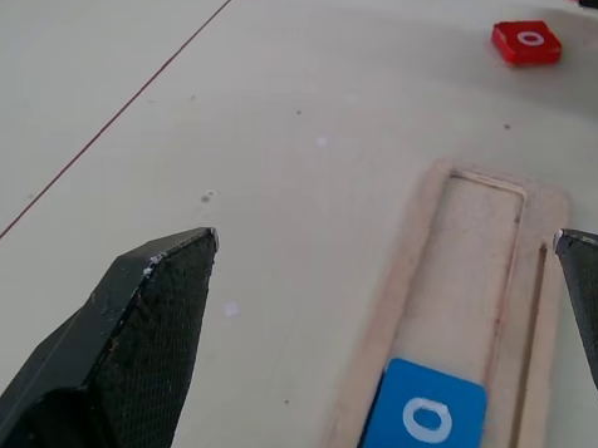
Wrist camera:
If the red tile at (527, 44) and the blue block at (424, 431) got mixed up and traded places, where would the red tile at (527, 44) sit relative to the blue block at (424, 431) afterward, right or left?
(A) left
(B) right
A
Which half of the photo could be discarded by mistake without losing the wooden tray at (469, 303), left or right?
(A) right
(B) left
B
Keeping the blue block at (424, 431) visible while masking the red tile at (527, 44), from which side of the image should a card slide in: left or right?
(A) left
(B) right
B
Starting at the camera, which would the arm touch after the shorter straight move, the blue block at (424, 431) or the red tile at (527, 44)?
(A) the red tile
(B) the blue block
B
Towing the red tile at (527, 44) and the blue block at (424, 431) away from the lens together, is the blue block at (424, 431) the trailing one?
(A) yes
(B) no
A
